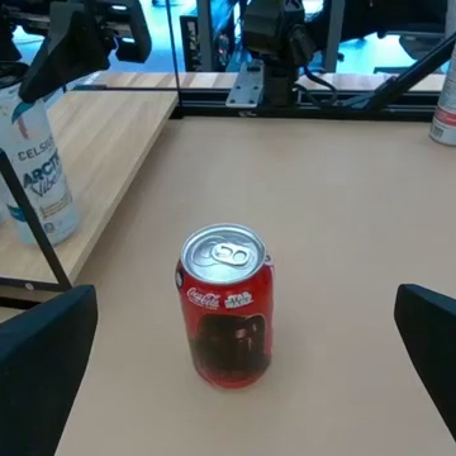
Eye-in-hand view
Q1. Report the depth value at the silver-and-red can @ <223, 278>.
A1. 256 millimeters

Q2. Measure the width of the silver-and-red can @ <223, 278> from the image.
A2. 61 millimeters

